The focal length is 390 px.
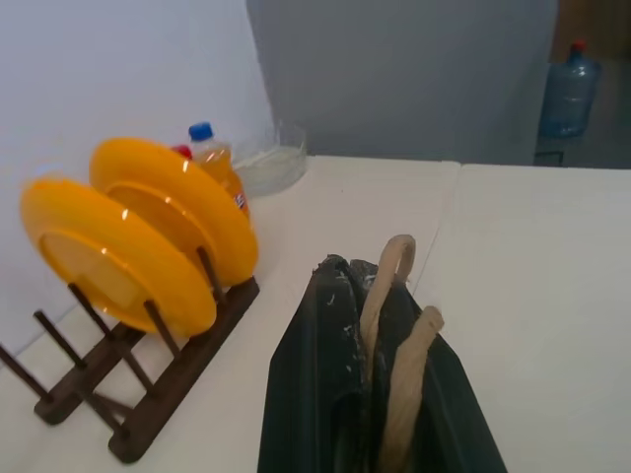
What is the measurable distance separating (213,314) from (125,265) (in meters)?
0.089

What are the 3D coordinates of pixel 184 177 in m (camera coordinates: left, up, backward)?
(0.106, 0.051, -0.317)

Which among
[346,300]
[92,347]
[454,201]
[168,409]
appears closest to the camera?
[346,300]

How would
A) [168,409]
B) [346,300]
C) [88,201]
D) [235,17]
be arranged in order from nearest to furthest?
[346,300]
[88,201]
[168,409]
[235,17]

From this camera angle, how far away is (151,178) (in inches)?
12.77

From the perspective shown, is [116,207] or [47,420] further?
[47,420]

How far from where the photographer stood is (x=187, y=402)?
1.129ft

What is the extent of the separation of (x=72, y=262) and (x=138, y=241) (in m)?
0.107

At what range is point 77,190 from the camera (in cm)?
26.6

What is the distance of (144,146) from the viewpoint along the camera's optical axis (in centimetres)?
31.9

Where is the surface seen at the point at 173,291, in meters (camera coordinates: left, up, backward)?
(0.109, -0.039, -0.299)

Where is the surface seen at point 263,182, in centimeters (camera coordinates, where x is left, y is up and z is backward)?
(8.4, 9.5, -64.5)

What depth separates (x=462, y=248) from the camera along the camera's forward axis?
45.0 cm

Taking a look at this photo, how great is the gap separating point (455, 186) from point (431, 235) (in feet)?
0.412

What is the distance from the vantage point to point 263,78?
0.796 meters

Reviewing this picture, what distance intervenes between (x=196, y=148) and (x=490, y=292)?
0.382m

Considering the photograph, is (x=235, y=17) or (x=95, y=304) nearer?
(x=95, y=304)

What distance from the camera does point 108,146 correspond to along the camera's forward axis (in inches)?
13.17

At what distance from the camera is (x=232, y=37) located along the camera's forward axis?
0.704 metres

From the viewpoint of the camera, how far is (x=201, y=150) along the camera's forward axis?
1.623 feet

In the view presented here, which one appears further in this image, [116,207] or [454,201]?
[454,201]

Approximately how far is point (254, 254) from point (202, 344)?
99 mm

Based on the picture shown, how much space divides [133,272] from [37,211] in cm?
9.0
